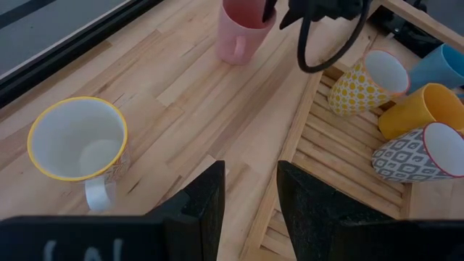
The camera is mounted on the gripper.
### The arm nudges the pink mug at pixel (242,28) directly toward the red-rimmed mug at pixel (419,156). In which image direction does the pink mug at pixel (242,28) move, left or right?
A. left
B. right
B

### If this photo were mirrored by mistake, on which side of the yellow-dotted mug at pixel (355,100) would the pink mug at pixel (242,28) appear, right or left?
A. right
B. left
A

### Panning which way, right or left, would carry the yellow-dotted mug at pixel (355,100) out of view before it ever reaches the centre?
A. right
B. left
B

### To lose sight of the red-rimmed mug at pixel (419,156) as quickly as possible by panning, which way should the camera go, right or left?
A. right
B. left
B

